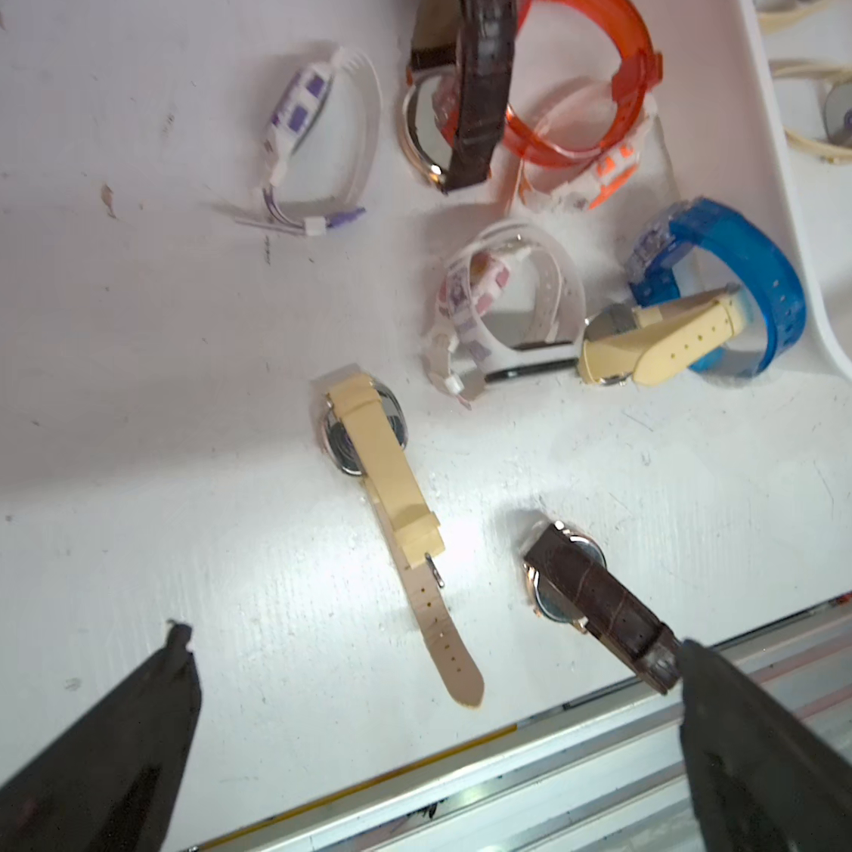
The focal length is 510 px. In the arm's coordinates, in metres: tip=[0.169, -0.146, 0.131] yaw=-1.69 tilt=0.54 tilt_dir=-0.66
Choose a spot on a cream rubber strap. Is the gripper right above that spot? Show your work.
Cream rubber strap: pixel (410, 525)
Going straight down, the gripper lands at: (344, 518)
Error right in the picture ≈ 0.017 m
Error up in the picture ≈ 0.006 m
Picture right, in the arm's axes = (cos(yaw), sin(yaw)) = (cos(-1.69), sin(-1.69)) = (-0.119, -0.993)
Picture up, in the arm's axes = (-sin(yaw), cos(yaw)) = (0.993, -0.119)
Move = error right × picture right + error up × picture up = 0.017 × (-0.119, -0.993) + 0.006 × (0.993, -0.119) = (0.004, -0.018) m
Target = tip + move = (0.169, -0.146) + (0.004, -0.018) = (0.173, -0.164) m
Distance to move = √(0.004² + (-0.018)²) = 0.018 m
Lined up (within 0.02 m)? 0.018 < 0.02, so yes
